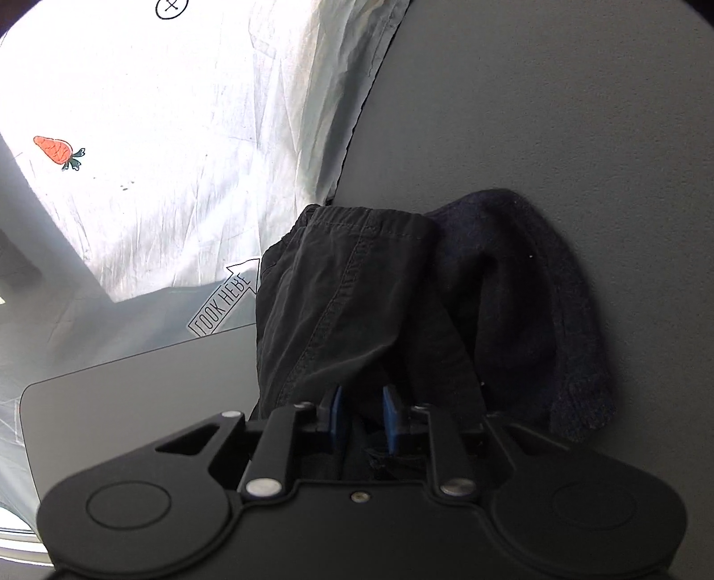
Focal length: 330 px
<question>Taking 51 centimetres as the threshold, is the surface at (302,42) beyond it from the camera? Return a boolean.</question>
<answer>False</answer>
<question>how far away is the surface at (450,225) from the camera in this shot
(in centimetres) A rough figure will do.</question>
<answer>The range from the camera to the surface at (450,225) is 17 centimetres.</answer>
<question>Measure how far the surface at (419,93) and the surface at (203,174) are from each other. (in centimetres) A rough figure will do.</question>
<answer>A straight line from the surface at (419,93) to the surface at (203,174) would be 26 centimetres long.</answer>
